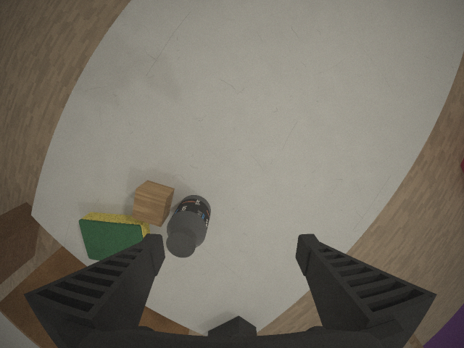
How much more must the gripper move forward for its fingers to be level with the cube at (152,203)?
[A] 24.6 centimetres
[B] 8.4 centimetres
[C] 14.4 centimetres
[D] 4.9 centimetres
C
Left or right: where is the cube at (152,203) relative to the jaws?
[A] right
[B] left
B
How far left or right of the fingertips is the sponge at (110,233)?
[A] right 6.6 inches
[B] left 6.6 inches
B
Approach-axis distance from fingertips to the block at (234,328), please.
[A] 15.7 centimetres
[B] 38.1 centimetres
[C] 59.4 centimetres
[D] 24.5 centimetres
A
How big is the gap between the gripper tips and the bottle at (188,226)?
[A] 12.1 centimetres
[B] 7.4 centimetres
A
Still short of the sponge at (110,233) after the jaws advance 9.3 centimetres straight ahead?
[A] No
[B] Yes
B
